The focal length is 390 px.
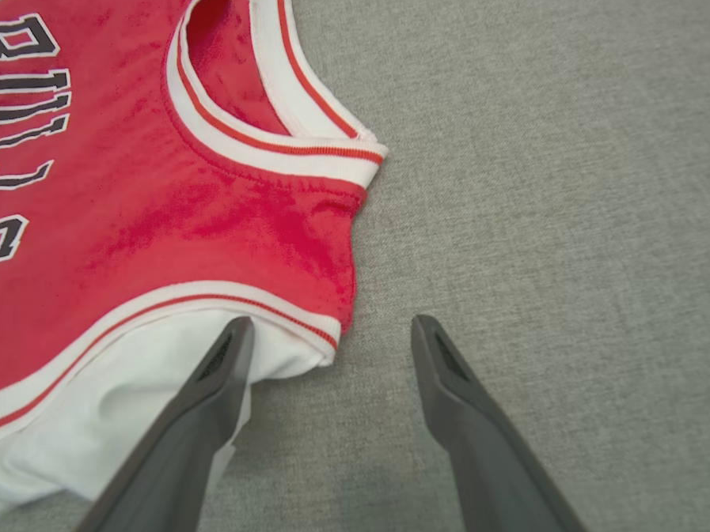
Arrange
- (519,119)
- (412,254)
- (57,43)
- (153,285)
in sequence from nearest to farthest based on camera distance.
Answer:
(153,285) → (412,254) → (519,119) → (57,43)

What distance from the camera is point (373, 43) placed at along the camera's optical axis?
0.187 metres

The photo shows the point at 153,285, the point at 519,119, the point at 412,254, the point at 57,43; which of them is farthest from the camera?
the point at 57,43

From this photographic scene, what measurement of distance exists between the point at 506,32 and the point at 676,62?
67 millimetres

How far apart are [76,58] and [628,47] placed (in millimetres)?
263

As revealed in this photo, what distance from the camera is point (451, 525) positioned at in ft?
0.350

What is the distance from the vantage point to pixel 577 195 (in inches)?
5.60

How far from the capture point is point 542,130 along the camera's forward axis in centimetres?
15.6

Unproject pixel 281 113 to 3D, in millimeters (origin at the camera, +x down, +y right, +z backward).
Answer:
(-64, -31, -166)

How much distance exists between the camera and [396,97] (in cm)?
16.9

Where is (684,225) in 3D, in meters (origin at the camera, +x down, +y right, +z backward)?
(-0.013, 0.109, -0.135)

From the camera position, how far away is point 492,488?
0.212ft

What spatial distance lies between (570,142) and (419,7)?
0.336ft

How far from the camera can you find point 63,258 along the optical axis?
14.5 centimetres

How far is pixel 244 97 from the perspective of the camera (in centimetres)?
17.4

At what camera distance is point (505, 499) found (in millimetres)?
62

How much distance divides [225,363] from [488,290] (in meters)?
0.088

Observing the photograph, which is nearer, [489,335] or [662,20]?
[489,335]

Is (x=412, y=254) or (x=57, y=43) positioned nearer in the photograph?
(x=412, y=254)

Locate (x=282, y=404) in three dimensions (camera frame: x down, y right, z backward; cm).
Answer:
(4.5, -2.4, -12.3)

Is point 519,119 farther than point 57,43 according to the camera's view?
No

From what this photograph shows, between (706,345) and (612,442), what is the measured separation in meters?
0.042

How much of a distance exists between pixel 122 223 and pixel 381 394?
11.8 centimetres
